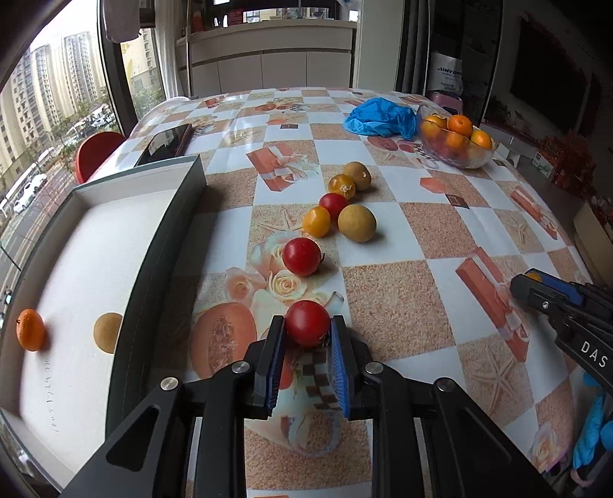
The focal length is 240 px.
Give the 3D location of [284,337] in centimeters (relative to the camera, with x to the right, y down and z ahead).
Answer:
(-1.2, 3.5, 10.6)

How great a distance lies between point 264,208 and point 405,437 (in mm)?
183

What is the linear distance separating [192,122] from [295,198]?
347 millimetres

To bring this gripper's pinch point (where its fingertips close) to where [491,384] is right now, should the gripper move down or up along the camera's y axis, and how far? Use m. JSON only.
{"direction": "down", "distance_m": 0.044}

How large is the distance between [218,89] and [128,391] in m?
1.725

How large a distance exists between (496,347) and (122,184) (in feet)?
1.255

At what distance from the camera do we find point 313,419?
0.100 m

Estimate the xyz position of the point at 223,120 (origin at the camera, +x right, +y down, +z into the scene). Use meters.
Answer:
(-0.153, -0.251, 0.346)

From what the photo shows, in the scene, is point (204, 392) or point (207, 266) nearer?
point (204, 392)

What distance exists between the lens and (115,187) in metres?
0.199

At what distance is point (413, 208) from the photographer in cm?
19.7

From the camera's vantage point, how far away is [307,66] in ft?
3.714

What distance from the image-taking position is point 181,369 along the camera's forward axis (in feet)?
0.368

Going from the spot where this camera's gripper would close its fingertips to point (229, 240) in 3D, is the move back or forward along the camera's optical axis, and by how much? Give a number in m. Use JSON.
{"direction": "forward", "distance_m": 0.040}

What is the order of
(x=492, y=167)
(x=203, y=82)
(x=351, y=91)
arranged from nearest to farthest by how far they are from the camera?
(x=492, y=167) < (x=351, y=91) < (x=203, y=82)

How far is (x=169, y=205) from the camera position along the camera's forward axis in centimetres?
13.9

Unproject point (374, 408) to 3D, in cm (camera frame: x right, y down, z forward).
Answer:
(2.1, 4.7, 6.4)

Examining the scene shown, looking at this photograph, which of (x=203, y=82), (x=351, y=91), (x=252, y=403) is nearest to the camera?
(x=252, y=403)

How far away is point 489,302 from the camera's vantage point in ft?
0.454

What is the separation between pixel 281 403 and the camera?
105mm

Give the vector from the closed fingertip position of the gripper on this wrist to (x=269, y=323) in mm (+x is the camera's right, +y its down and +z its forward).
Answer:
(-23, 1, 3)

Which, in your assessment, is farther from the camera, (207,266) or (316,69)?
(316,69)

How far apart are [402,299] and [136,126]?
1449 millimetres

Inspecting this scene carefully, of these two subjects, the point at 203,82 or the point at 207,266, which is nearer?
the point at 207,266

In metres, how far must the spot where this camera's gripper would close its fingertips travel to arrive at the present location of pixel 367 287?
0.045

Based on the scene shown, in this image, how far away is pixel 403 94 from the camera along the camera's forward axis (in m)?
0.513

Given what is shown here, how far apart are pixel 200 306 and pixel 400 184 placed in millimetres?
209
